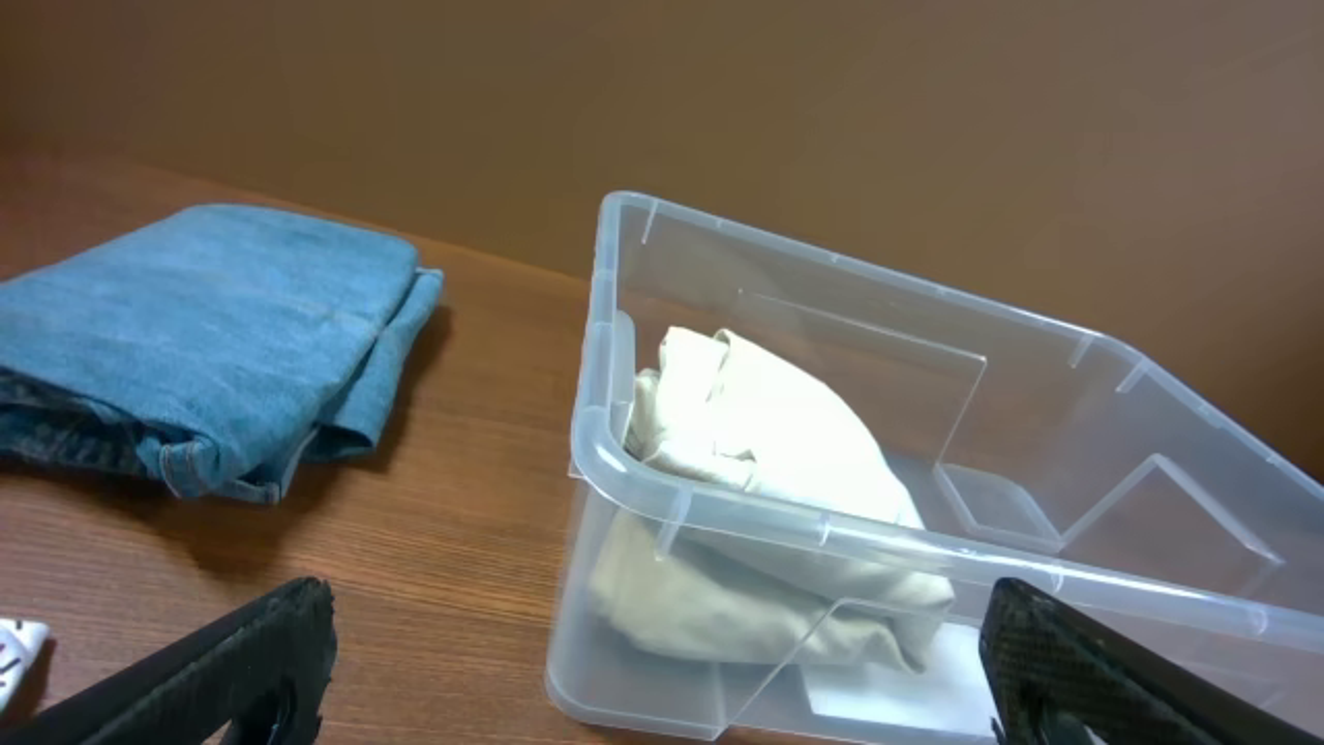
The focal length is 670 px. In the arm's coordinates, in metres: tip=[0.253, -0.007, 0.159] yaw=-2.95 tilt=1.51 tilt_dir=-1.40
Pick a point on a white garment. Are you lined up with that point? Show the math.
White garment: pixel (741, 425)
Spot straight below the gripper: below the picture
Gap right in the picture ≈ 0.071 m
Gap up in the picture ≈ 0.214 m
Picture right, in the arm's axes = (cos(yaw), sin(yaw)) = (cos(-2.95), sin(-2.95)) = (-0.982, -0.190)
Picture up, in the arm's axes = (-sin(yaw), cos(yaw)) = (0.190, -0.982)
Move = gap right · picture right + gap up · picture up = 0.071 · (-0.982, -0.190) + 0.214 · (0.190, -0.982) = (-0.029, -0.224) m
Target = tip + move = (0.253, -0.007) + (-0.029, -0.224) = (0.224, -0.231) m
Length of the move = √((-0.029)² + (-0.224)²) = 0.226 m
Lined up (within 0.02 m)? 0.226 ≥ 0.02, so no
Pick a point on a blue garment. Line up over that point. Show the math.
Blue garment: pixel (203, 342)
Spot straight below the gripper: below the picture
Gap right in the picture ≈ -0.184 m
Gap up in the picture ≈ 0.207 m
Picture right, in the arm's axes = (cos(yaw), sin(yaw)) = (cos(-2.95), sin(-2.95)) = (-0.982, -0.190)
Picture up, in the arm's axes = (-sin(yaw), cos(yaw)) = (0.190, -0.982)
Move = gap right · picture right + gap up · picture up = -0.184 · (-0.982, -0.190) + 0.207 · (0.190, -0.982) = (0.220, -0.168) m
Target = tip + move = (0.253, -0.007) + (0.220, -0.168) = (0.473, -0.175) m
Length of the move = √(0.220² + (-0.168)²) = 0.277 m
Lined up before moving (within 0.02 m)? 0.277 ≥ 0.02, so no
